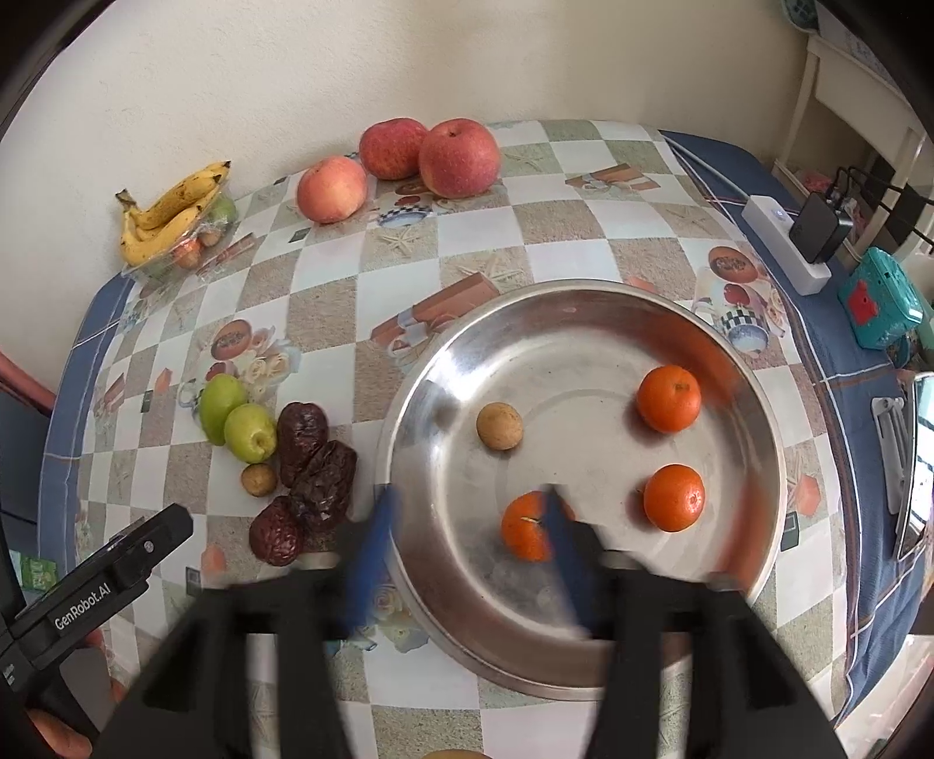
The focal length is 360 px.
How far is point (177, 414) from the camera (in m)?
0.255
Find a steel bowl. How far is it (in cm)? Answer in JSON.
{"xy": [565, 351], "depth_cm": 22.2}
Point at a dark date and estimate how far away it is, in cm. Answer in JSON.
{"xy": [303, 422], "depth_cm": 20.2}
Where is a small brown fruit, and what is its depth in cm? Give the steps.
Position in the image: (497, 420)
Endpoints: (499, 402), (499, 450)
Apparent span = 450 - 402 = 48 px
Real span: about 2.6 cm
Depth = focal length * real span / apparent span = 360 * 2.6 / 48 = 19.5 cm
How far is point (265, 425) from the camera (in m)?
0.199
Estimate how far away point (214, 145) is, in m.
0.305
